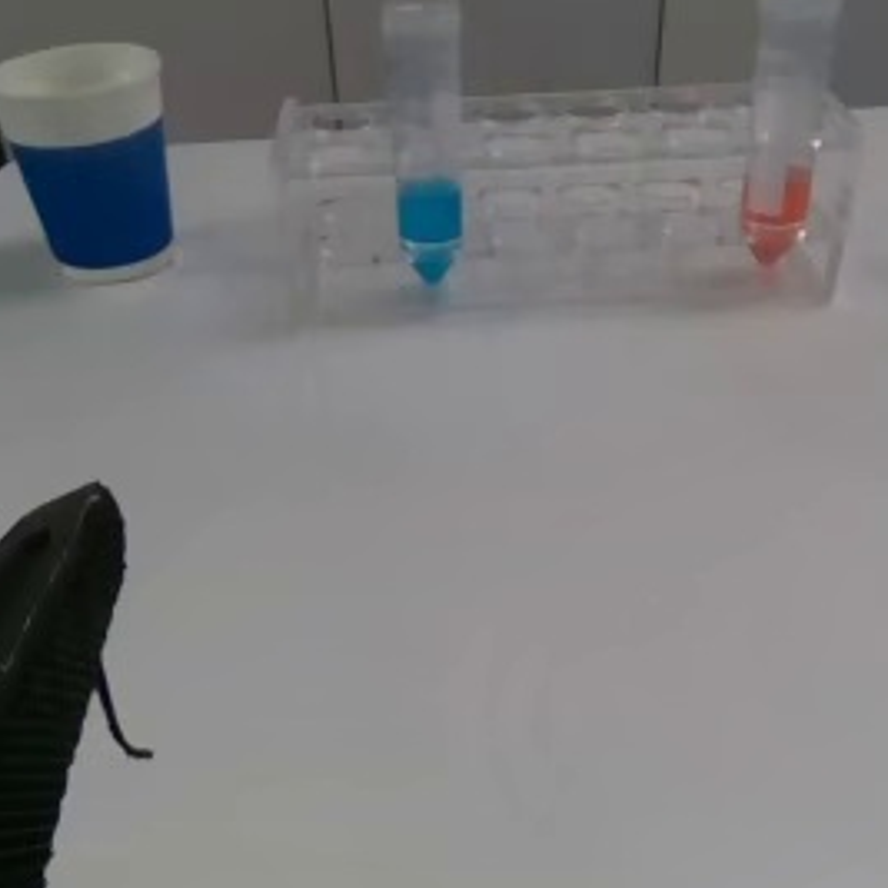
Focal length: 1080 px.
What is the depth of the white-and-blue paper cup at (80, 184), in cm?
48.7
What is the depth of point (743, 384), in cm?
42.0
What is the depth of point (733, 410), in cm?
40.6
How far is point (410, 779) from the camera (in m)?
0.282
